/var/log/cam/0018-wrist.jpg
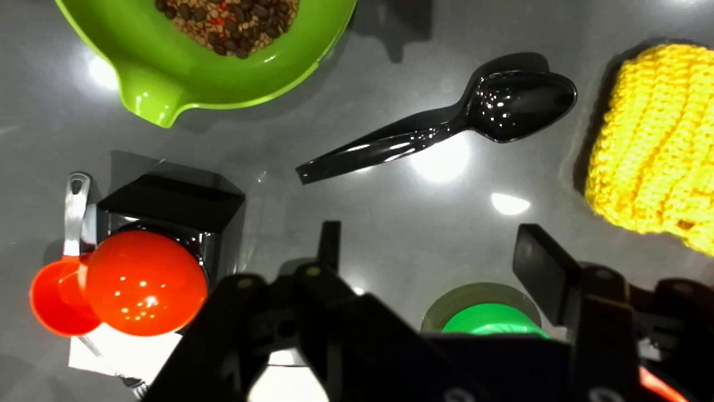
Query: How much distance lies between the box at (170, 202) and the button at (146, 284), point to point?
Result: 0.078 m
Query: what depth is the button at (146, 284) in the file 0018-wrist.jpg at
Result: 0.267 m
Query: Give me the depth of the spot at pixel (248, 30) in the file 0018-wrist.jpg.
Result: 0.305 m
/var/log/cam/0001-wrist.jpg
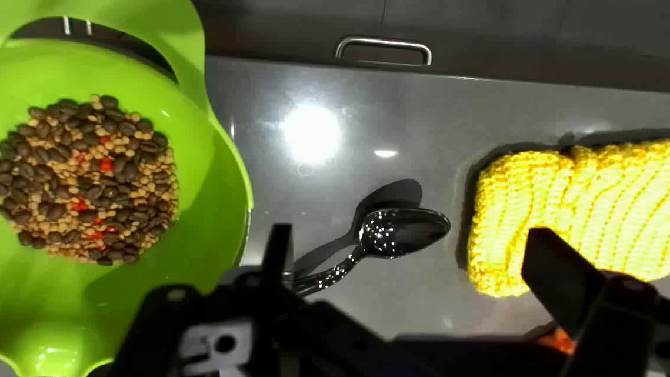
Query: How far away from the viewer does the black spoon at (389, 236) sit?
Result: 0.363 m
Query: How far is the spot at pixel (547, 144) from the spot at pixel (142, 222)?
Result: 0.346 m
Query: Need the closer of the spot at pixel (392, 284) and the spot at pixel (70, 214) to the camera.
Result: The spot at pixel (70, 214)
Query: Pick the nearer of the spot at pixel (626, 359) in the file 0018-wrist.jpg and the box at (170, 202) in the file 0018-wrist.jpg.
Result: The spot at pixel (626, 359) in the file 0018-wrist.jpg
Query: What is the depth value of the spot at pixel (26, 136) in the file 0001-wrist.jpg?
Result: 0.265 m
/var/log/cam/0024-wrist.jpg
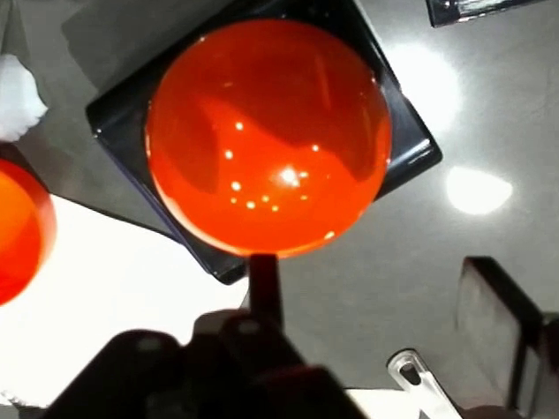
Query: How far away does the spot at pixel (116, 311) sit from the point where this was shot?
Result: 0.366 m
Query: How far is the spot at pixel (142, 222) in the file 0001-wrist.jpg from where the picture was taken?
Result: 0.305 m
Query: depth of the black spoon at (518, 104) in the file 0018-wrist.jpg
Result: 0.311 m
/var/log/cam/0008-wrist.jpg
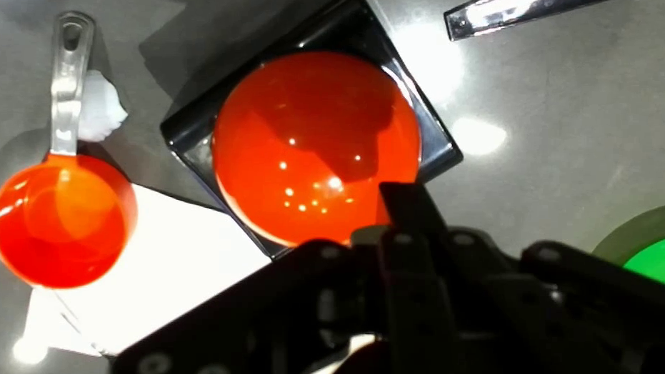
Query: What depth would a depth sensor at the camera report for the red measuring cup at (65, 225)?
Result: 0.322 m
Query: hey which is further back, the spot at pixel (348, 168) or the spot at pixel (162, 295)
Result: The spot at pixel (162, 295)
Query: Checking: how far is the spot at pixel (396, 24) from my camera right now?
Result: 0.286 m
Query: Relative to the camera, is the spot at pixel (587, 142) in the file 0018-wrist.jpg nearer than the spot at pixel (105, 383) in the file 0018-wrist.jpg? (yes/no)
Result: Yes
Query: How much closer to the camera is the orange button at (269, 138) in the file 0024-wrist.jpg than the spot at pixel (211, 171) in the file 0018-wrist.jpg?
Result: 0.157 m
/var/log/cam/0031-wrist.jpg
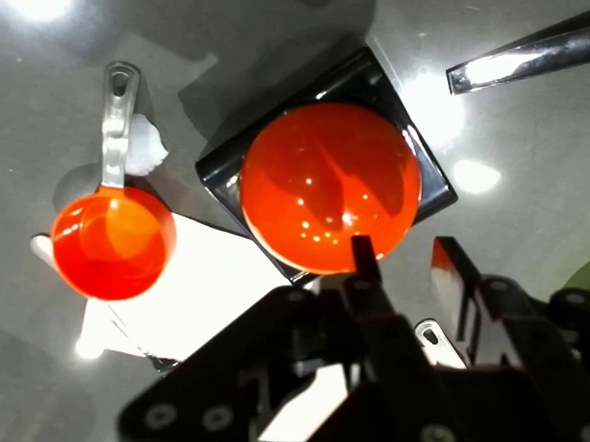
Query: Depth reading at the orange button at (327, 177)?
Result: 0.194 m
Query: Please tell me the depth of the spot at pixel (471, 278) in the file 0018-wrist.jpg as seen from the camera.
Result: 0.400 m
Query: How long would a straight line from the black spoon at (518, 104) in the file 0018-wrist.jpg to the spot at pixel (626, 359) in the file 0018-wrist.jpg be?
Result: 0.263 m
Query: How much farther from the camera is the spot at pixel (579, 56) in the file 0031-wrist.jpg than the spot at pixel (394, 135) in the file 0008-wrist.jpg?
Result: 0.043 m
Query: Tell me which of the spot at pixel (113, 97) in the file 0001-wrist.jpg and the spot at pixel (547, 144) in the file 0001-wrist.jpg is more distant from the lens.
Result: The spot at pixel (547, 144) in the file 0001-wrist.jpg
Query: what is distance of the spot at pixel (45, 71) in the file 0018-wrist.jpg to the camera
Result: 0.339 m
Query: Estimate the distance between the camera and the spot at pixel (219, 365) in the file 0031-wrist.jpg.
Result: 0.094 m
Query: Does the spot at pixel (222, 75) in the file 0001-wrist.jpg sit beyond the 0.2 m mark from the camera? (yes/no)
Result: Yes
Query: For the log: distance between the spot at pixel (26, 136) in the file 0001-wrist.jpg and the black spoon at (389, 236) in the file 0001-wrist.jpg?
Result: 0.266 m
